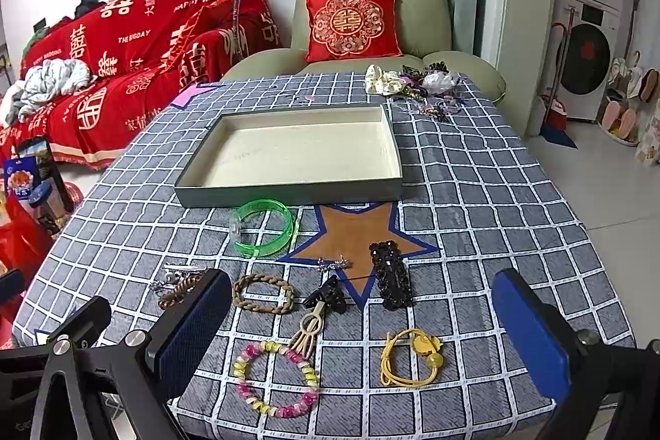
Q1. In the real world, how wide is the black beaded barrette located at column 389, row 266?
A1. approximately 3.0 centimeters

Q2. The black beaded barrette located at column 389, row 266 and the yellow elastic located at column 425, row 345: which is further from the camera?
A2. the black beaded barrette

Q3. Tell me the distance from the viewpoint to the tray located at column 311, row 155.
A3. approximately 44.8 centimeters

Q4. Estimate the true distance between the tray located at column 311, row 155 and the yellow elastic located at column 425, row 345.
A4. approximately 30.9 centimeters

